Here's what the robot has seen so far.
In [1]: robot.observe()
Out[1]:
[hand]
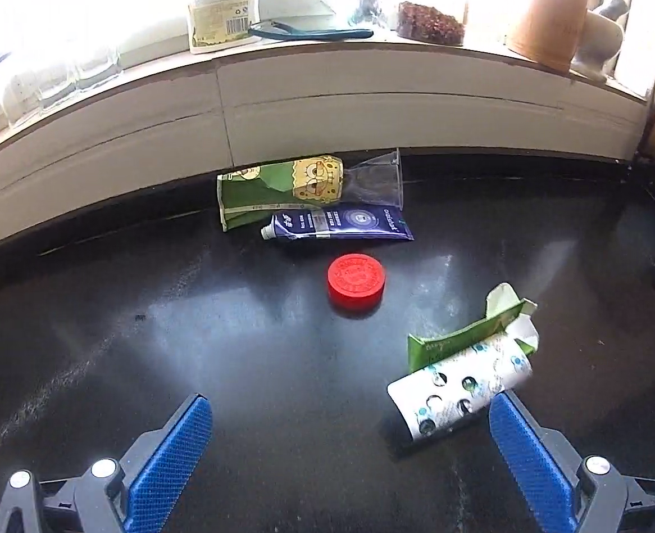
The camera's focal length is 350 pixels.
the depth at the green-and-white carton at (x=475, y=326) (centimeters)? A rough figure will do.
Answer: Approximately 22 cm
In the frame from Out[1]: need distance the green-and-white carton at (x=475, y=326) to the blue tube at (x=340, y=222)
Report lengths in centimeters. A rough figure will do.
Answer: Approximately 17 cm
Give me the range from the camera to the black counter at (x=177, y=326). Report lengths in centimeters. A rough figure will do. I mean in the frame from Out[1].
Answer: Approximately 28 cm
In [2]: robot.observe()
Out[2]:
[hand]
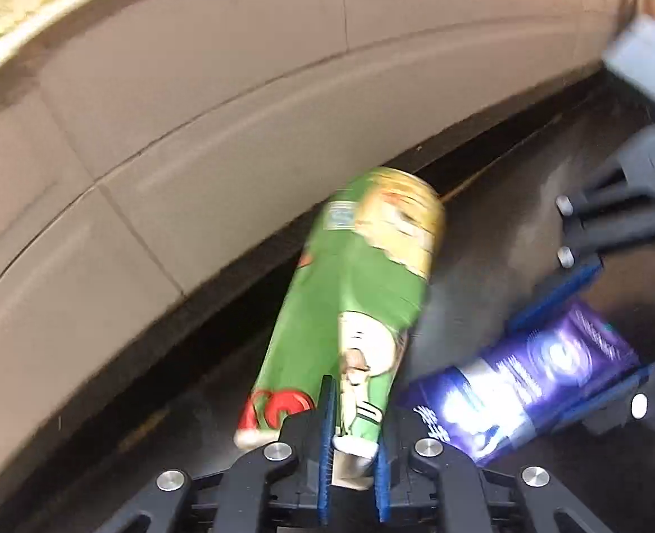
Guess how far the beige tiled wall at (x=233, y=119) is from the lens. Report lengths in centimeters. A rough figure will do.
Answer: Approximately 12 cm
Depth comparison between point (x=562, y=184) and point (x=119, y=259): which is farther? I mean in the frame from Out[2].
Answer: Point (x=562, y=184)
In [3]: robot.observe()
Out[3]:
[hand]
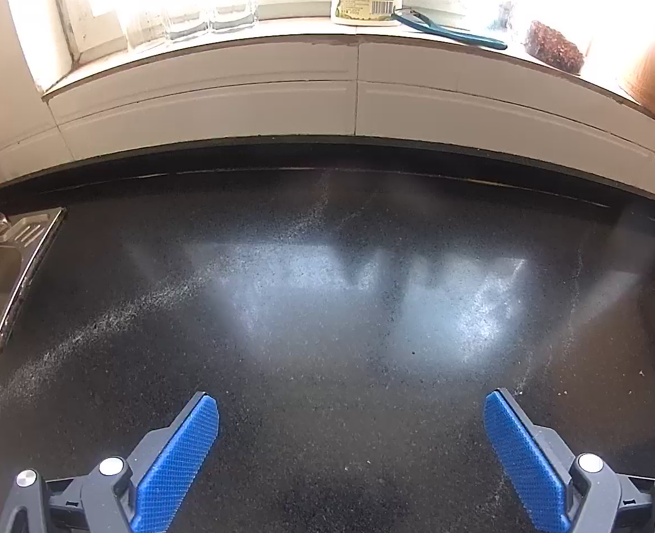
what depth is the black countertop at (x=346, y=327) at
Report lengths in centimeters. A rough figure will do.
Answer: Approximately 29 cm
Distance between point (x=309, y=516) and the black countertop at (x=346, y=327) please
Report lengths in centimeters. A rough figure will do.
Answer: Approximately 16 cm
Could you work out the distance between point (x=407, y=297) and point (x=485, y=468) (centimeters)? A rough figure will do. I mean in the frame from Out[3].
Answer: Approximately 16 cm
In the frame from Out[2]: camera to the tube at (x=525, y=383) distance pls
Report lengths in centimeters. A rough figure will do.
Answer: Approximately 11 cm
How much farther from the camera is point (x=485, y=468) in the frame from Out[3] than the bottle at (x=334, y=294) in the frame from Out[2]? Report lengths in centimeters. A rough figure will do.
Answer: 9 cm
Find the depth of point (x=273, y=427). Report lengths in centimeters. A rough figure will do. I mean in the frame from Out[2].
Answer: Approximately 10 cm
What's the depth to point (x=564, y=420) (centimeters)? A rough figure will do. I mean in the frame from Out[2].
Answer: Approximately 10 cm
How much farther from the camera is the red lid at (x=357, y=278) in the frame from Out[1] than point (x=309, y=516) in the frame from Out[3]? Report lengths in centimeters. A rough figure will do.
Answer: 9 cm
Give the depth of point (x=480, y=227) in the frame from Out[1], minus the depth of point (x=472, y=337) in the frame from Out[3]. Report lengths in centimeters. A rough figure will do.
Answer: 8 cm
